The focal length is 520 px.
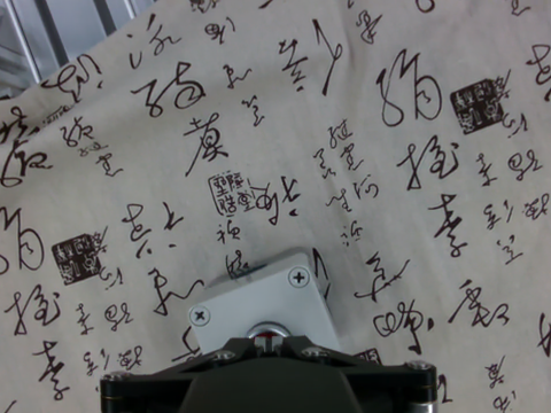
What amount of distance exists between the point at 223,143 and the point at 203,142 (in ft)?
0.045

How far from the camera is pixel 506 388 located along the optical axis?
0.366 meters

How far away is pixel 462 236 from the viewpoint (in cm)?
36.2

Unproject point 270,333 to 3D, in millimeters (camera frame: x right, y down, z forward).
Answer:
(-3, 68, 279)

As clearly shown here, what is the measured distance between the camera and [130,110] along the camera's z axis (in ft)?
1.093

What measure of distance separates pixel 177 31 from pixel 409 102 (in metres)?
0.164

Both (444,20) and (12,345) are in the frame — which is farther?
(12,345)

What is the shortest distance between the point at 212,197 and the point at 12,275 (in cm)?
15.8

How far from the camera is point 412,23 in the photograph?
0.353 metres

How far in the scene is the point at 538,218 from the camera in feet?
1.180

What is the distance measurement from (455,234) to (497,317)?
6.4 centimetres

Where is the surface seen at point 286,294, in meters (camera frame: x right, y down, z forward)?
(0.006, 0.049, 0.287)

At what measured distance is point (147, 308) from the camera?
1.221ft

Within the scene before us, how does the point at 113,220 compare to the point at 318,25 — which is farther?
the point at 113,220

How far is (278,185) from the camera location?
36.5cm

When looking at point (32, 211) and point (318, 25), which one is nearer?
point (318, 25)

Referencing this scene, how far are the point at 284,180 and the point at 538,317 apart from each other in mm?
201

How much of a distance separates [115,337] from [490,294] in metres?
0.268

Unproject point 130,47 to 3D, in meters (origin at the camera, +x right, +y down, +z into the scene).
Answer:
(-0.100, -0.110, 0.360)

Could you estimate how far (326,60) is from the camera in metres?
0.352

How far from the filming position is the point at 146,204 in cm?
36.9
